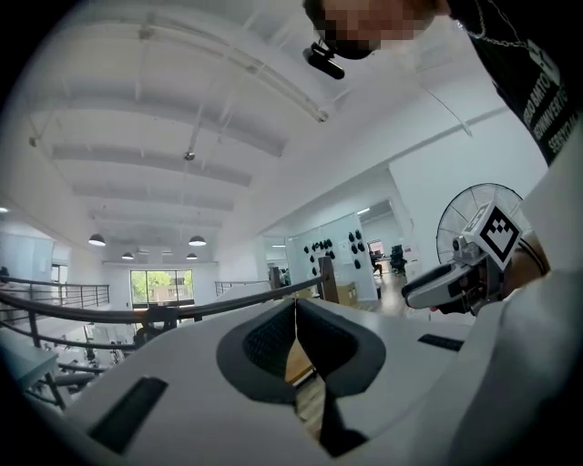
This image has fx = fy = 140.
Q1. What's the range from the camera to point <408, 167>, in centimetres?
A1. 116.2 cm.

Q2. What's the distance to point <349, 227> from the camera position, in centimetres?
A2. 361.2 cm.

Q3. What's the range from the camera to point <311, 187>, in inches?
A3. 82.2 in.

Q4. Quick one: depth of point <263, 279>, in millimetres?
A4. 3719 mm.

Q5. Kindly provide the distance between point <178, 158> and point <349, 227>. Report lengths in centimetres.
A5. 451.0 cm.

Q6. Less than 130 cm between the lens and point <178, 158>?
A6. Nope.

